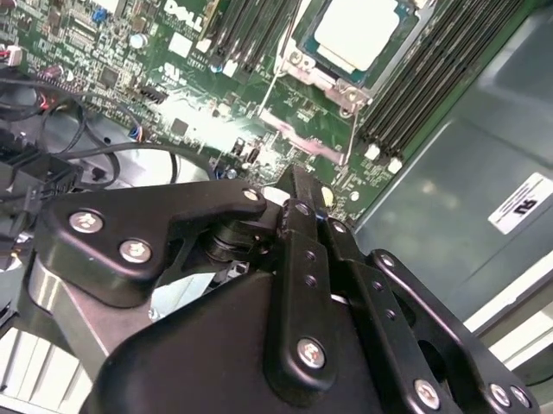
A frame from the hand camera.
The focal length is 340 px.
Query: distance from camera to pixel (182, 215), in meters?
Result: Its depth is about 0.088 meters.
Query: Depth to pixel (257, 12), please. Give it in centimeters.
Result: Close to 21.9 centimeters.
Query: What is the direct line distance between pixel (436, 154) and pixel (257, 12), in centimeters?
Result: Approximately 15.5 centimeters.
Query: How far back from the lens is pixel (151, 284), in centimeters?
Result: It's 6.9 centimeters away.
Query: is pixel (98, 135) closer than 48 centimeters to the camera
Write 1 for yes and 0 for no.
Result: 1
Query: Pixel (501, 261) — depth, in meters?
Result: I'd say 0.152 meters.
